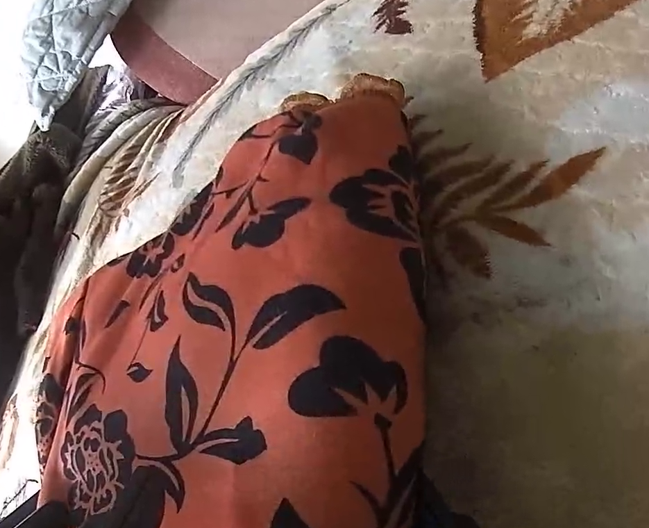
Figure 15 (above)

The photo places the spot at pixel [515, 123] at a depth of 6.1 inches.
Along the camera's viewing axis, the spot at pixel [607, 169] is 4.8 inches out.
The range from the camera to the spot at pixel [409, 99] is 8.1 inches.
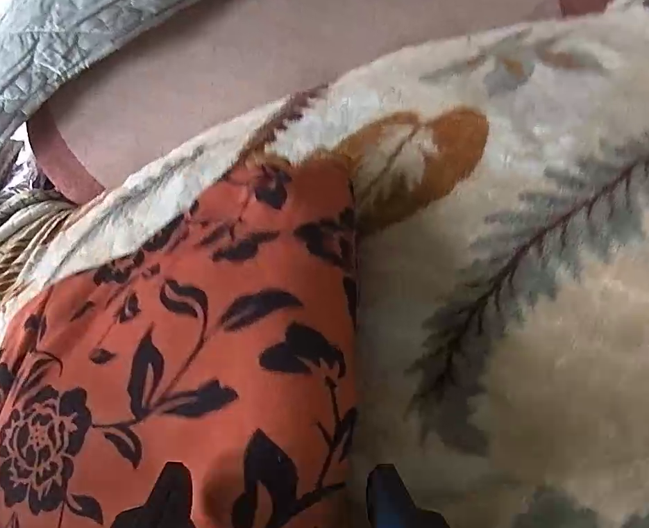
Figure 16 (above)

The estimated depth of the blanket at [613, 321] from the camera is 5.4 inches.
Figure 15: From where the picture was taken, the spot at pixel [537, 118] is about 5.9 inches away.
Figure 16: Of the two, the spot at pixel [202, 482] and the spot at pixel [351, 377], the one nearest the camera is the spot at pixel [202, 482].
